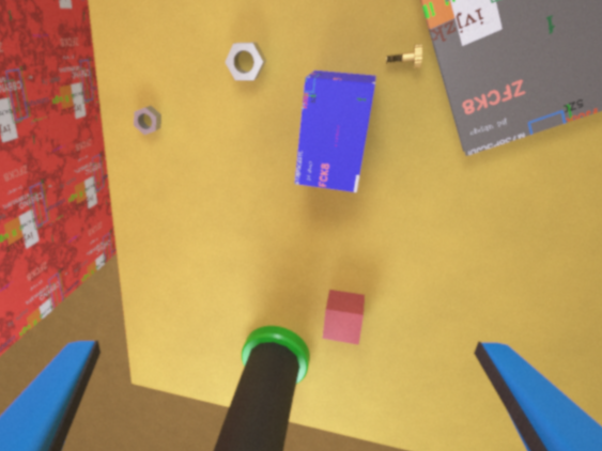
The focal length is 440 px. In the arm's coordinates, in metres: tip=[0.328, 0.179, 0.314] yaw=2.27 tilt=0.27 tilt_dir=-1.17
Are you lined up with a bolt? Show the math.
Bolt: pixel (407, 57)
Where the gripper would land: (352, 121)
Error right in the image ≈ 0.039 m
Error up in the image ≈ 0.048 m
Image right, in the arm's axes = (cos(yaw), sin(yaw)) = (cos(2.27), sin(2.27)) = (-0.644, 0.765)
Image up, in the arm's axes = (-sin(yaw), cos(yaw)) = (-0.765, -0.644)
Move = error right × image right + error up × image up = 0.039 × (-0.644, 0.765) + 0.048 × (-0.765, -0.644) = (-0.062, -0.001) m
Goal = tip + move = (0.328, 0.179) + (-0.062, -0.001) = (0.266, 0.178) m
Distance to move = √((-0.062)² + (-0.001)²) = 0.062 m
Lined up (within 0.02 m)? 0.062 ≥ 0.02, so no
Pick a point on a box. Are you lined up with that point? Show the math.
Box: pixel (334, 129)
Where the gripper would land: (352, 121)
Error right in the image ≈ -0.015 m
Error up in the image ≈ -0.008 m
Image right, in the arm's axes = (cos(yaw), sin(yaw)) = (cos(2.27), sin(2.27)) = (-0.644, 0.765)
Image up, in the arm's axes = (-sin(yaw), cos(yaw)) = (-0.765, -0.644)
Move = error right × image right + error up × image up = -0.015 × (-0.644, 0.765) + (-0.008) × (-0.765, -0.644) = (0.016, -0.006) m
Goal = tip + move = (0.328, 0.179) + (0.016, -0.006) = (0.344, 0.173) m
Distance to move = √(0.016² + (-0.006)²) = 0.017 m
Lined up (within 0.02 m)? 0.017 < 0.02, so yes
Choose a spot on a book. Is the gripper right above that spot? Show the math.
Book: pixel (530, 56)
Where the gripper would land: (352, 121)
Error right in the image ≈ 0.135 m
Error up in the image ≈ 0.052 m
Image right, in the arm's axes = (cos(yaw), sin(yaw)) = (cos(2.27), sin(2.27)) = (-0.644, 0.765)
Image up, in the arm's axes = (-sin(yaw), cos(yaw)) = (-0.765, -0.644)
Move = error right × image right + error up × image up = 0.135 × (-0.644, 0.765) + 0.052 × (-0.765, -0.644) = (-0.127, 0.070) m
Goal = tip + move = (0.328, 0.179) + (-0.127, 0.070) = (0.201, 0.249) m
Distance to move = √((-0.127)² + 0.070²) = 0.145 m
Lined up (within 0.02 m)? 0.145 ≥ 0.02, so no
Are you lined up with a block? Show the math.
Block: pixel (343, 316)
Where the gripper would land: (352, 121)
Error right in the image ≈ 0.013 m (measured in the arm's xy plane; from this camera angle, the point appears left of the landing spot)
Error up in the image ≈ -0.216 m
Image right, in the arm's axes = (cos(yaw), sin(yaw)) = (cos(2.27), sin(2.27)) = (-0.644, 0.765)
Image up, in the arm's axes = (-sin(yaw), cos(yaw)) = (-0.765, -0.644)
Move = error right × image right + error up × image up = 0.013 × (-0.644, 0.765) + (-0.216) × (-0.765, -0.644) = (0.157, 0.149) m
Goal = tip + move = (0.328, 0.179) + (0.157, 0.149) = (0.485, 0.328) m
Distance to move = √(0.157² + 0.149²) = 0.216 m
Lined up (within 0.02 m)? 0.216 ≥ 0.02, so no
